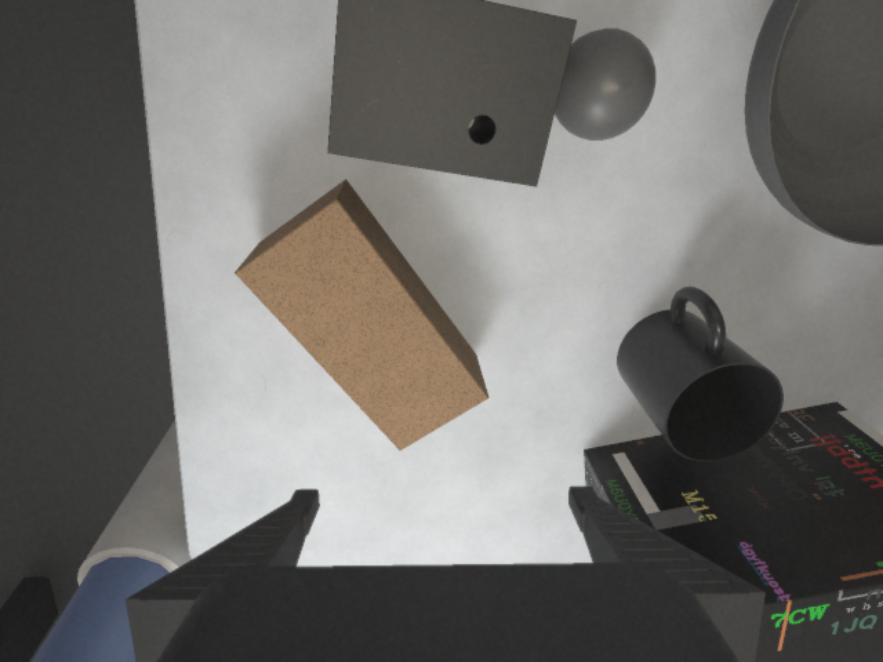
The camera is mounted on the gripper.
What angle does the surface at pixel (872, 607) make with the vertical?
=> about 90 deg
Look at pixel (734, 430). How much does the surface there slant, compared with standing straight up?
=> about 0 deg
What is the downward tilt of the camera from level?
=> about 63 deg
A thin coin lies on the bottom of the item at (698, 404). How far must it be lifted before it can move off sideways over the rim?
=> about 0.078 m
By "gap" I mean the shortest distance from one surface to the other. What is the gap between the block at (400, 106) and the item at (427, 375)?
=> about 0.024 m
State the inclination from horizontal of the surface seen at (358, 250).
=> about 0 deg
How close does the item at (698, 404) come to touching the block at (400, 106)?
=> about 0.138 m
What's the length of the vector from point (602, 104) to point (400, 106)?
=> about 0.107 m
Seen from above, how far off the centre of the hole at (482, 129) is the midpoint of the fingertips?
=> about 0.105 m
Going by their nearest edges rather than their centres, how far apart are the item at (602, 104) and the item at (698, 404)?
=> about 0.112 m
